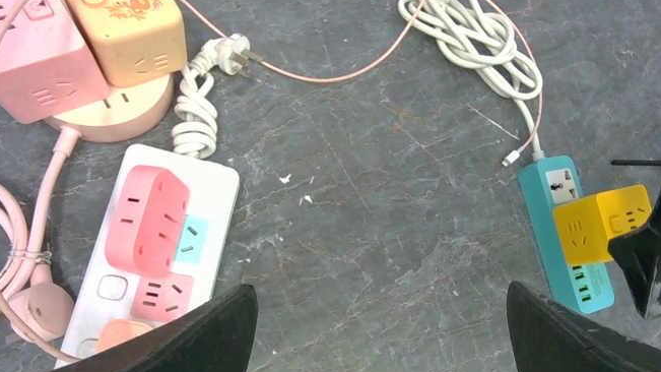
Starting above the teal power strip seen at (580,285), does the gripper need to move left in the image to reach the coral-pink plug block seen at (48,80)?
Yes.
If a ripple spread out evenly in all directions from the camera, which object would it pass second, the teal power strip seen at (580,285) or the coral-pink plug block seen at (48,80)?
The teal power strip.
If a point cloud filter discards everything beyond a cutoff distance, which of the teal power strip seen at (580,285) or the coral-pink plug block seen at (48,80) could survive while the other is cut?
The coral-pink plug block.
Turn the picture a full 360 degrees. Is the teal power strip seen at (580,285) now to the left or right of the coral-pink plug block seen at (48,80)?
Right.
